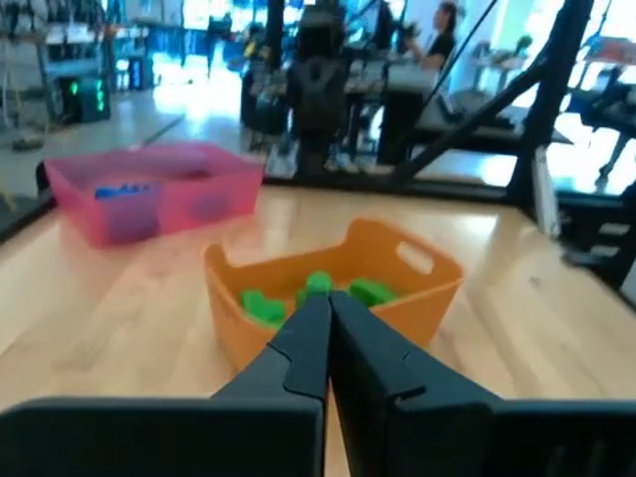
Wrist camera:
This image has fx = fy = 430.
- which is deeper point (581, 233) or point (522, 231)
Reply in plain English.
- It would be point (581, 233).
- How far away does point (220, 86) sit from the point where this was shot? Roughly is fine. Reply in plain English.
- Looks like 519cm.
- How far do you reckon point (220, 86) is from point (581, 233)? Roughly is fine. Reply in plain English.
- 505cm or so.
- What is the distance between the camera and point (111, 133)? Roughly is fine. Reply in plain English.
- 392cm, roughly.
